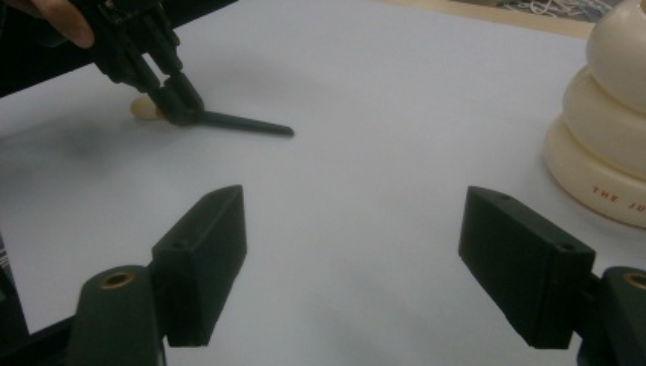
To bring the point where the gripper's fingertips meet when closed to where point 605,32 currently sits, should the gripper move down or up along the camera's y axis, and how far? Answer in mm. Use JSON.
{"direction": "up", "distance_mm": 82}

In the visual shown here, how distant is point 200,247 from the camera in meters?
0.069

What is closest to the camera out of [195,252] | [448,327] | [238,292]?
[195,252]

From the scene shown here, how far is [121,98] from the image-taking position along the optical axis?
0.377m

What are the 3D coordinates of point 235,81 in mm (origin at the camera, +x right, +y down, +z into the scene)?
(-97, -114, 371)

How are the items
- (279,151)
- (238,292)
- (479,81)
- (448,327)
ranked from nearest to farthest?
(448,327) < (238,292) < (279,151) < (479,81)

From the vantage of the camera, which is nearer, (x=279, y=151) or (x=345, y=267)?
(x=345, y=267)

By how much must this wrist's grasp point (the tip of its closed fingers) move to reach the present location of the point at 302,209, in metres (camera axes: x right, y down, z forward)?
(-0.023, 0.012, 0.117)

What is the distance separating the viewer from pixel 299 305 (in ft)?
0.598

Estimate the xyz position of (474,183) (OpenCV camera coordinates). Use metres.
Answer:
(0.104, 0.001, 0.226)

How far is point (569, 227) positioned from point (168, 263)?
0.217m

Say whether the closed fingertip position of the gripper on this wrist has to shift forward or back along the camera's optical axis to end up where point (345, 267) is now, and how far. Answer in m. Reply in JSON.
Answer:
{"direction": "forward", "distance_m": 0.083}

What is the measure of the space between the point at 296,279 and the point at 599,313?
0.151m

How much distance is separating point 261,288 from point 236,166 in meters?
0.113

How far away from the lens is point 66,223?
25.0 cm

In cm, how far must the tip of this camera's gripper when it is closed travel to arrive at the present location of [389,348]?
9.3

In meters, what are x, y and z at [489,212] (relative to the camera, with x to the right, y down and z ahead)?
(0.044, 0.008, 0.087)

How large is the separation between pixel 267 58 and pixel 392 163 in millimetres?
235

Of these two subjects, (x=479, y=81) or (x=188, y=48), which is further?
(x=188, y=48)

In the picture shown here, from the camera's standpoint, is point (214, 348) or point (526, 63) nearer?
point (214, 348)

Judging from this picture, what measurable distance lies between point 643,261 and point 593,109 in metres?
0.085

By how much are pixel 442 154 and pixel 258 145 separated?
0.495ft

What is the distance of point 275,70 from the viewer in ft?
1.232

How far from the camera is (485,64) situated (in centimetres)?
32.8

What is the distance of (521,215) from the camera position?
7.9 centimetres

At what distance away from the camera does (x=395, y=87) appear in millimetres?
321

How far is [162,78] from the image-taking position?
0.373 meters
